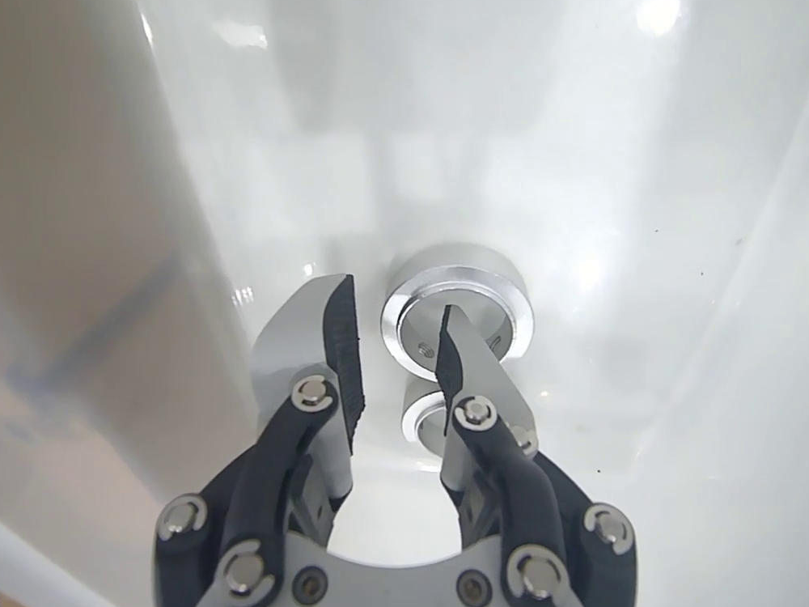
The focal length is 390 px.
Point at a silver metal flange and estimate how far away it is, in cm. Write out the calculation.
Pixel: (471, 277)
Endpoints: (381, 327), (525, 288)
Size in the image = √((525 − 381)² + (327 − 288)²) = 149 px
Actual size ≈ 4.8 cm
Depth = focal length × actual size ÷ size in the image = 390 × 4.8 ÷ 149 = 12.6 cm
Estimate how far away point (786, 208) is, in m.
0.103
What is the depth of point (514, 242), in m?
0.120
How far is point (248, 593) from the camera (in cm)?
5.6
